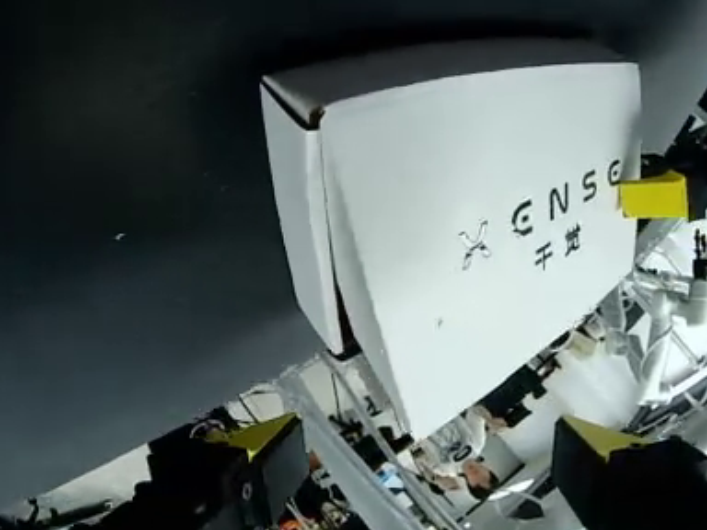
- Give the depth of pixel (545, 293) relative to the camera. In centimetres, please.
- It's about 16.8 cm away.
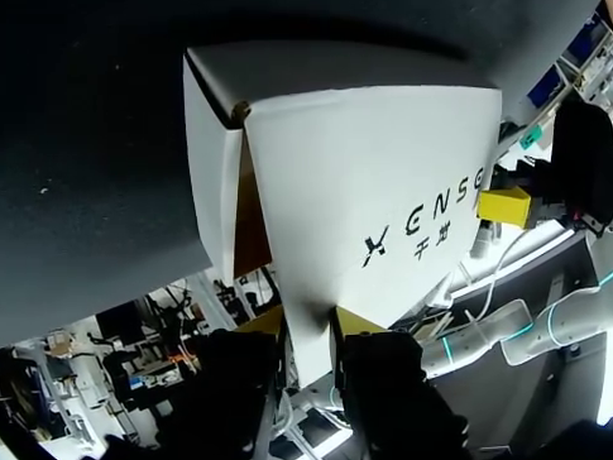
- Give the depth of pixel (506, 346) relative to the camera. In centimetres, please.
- It's about 45.4 cm away.
